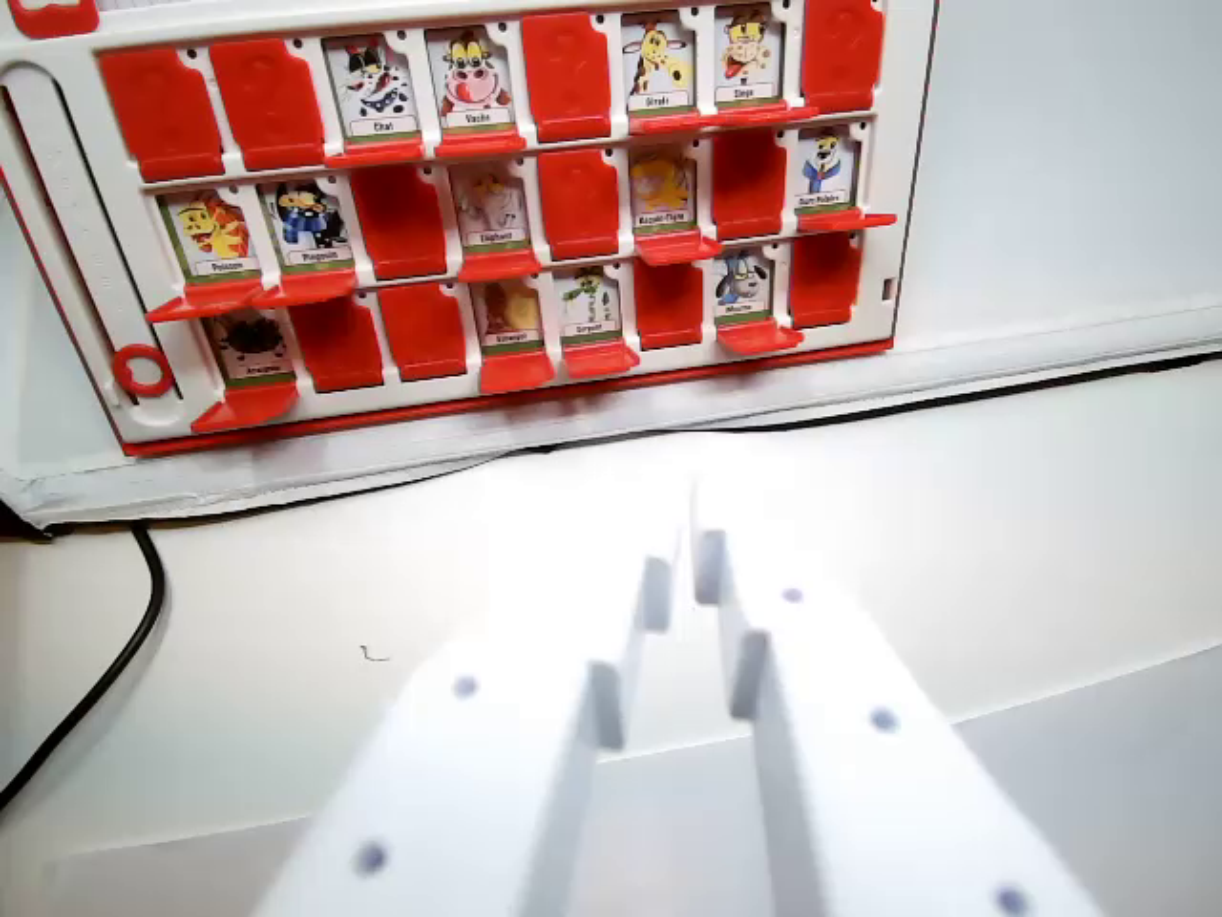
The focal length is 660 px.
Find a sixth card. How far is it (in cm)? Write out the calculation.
Location: (657, 63)
Endpoints: (625, 67), (694, 63)
Size in pixels = sqrt((694 - 625)**2 + (67 - 63)**2) = 69 px
True size ~ 2.4 cm
Distance = focal length * true size / size in pixels = 660 * 2.4 / 69 = 23.0 cm
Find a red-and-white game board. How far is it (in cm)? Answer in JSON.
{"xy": [56, 172], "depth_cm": 20.7}
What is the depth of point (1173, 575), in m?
0.289
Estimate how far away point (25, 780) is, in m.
0.227
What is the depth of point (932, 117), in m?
0.268
